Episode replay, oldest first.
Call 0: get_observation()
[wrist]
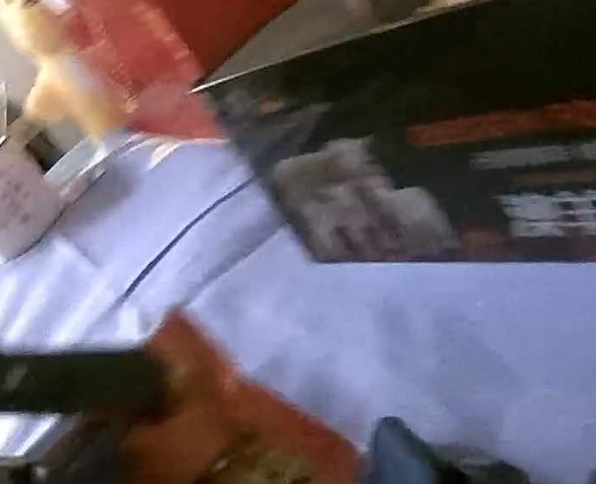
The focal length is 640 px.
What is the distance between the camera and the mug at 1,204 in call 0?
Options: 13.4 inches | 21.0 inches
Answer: 21.0 inches
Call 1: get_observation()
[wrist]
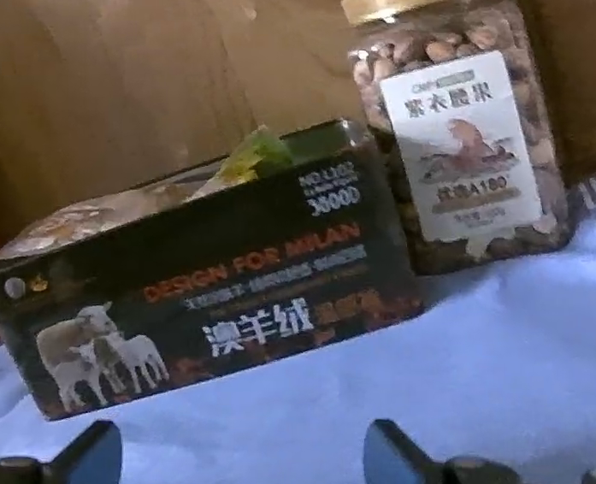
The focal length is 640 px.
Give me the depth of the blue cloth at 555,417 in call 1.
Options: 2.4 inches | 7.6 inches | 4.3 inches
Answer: 7.6 inches
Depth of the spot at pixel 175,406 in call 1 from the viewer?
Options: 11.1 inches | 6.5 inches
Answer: 11.1 inches
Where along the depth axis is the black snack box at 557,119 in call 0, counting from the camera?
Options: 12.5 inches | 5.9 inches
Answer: 5.9 inches
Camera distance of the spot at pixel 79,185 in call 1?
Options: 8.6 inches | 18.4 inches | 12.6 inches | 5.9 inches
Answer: 18.4 inches
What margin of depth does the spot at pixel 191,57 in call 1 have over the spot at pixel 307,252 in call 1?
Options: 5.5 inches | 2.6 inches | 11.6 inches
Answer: 5.5 inches
